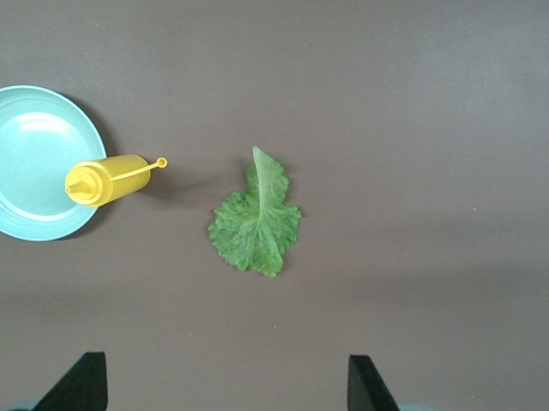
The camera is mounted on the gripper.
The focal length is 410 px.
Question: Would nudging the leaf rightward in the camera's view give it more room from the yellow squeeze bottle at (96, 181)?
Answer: yes

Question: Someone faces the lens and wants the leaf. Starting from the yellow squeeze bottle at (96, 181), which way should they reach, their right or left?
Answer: left

